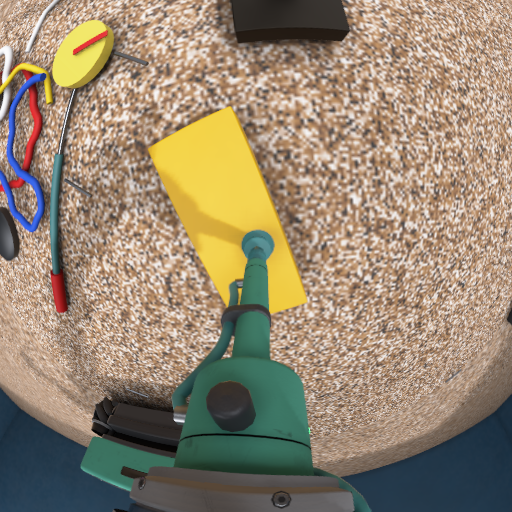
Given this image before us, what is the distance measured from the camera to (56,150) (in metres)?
0.233

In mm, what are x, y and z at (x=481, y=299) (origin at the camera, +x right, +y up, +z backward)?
(497, -96, -324)

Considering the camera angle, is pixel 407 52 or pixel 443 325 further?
pixel 443 325

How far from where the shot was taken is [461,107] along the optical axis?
18.9 centimetres

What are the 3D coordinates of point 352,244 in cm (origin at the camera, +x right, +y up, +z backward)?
(12.8, 1.5, -28.6)

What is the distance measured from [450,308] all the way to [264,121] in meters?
0.466

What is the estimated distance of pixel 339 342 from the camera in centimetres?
36.0

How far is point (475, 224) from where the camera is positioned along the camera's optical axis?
261mm

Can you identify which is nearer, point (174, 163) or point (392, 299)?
point (174, 163)

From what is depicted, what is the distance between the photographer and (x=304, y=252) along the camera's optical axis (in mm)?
293

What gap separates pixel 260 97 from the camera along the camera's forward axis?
0.216 meters

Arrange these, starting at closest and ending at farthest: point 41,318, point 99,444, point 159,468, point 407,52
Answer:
point 159,468
point 407,52
point 99,444
point 41,318

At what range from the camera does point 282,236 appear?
0.222 metres

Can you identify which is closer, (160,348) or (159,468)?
(159,468)

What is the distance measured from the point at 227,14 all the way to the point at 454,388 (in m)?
1.080

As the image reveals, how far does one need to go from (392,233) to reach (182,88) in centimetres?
32.8

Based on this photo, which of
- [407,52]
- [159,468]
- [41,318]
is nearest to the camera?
[159,468]

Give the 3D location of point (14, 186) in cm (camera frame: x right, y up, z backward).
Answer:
(-44.3, 12.7, -23.8)

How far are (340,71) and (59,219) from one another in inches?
18.21

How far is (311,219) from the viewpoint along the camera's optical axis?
27.5 cm

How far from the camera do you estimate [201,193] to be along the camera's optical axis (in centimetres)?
20.7

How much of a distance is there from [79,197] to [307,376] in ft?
1.666

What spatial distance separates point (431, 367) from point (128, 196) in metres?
0.723
